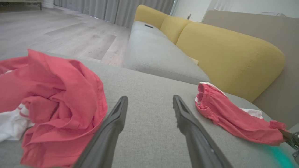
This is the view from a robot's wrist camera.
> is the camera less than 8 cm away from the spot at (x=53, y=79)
No
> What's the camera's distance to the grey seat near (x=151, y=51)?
Approximately 76.5 cm.
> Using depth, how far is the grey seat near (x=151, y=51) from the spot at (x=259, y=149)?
It's about 69.0 cm.
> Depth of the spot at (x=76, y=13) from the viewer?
About 275.4 cm from the camera.
